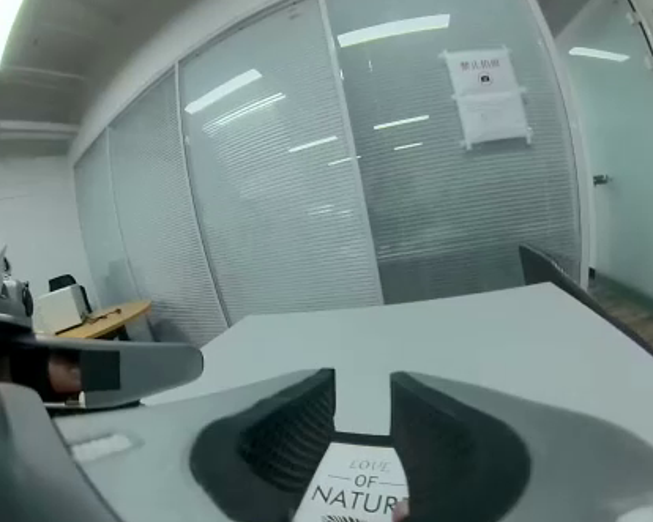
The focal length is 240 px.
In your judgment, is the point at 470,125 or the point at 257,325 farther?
the point at 470,125

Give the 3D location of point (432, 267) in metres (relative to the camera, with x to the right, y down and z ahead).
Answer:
(0.556, 0.035, 1.166)

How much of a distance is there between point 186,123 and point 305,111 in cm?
93.4

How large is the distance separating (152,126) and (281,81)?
121.4cm

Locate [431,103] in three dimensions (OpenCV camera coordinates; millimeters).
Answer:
(501, -785, 969)

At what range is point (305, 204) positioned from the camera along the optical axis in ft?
4.292

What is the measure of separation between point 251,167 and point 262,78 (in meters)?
0.557

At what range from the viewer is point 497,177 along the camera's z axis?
952mm

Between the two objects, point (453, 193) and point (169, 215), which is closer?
point (453, 193)

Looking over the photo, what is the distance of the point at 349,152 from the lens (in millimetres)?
1162

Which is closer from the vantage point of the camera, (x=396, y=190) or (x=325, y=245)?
(x=396, y=190)

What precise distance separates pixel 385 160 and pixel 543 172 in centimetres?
82.6

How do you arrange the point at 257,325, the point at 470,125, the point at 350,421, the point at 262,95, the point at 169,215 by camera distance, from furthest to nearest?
the point at 169,215, the point at 262,95, the point at 470,125, the point at 257,325, the point at 350,421

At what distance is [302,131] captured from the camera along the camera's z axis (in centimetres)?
121.4

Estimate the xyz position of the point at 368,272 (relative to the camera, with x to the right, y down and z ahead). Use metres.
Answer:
(0.227, 0.061, 1.281)

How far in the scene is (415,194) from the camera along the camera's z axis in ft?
3.637

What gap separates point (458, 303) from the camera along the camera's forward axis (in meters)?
0.590

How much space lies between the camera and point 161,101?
1.492 meters

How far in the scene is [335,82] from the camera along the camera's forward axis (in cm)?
109.2

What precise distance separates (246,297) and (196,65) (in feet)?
5.602

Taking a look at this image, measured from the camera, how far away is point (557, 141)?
79.1 centimetres

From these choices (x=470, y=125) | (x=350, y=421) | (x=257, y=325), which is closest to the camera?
(x=350, y=421)

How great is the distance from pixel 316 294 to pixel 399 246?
567mm
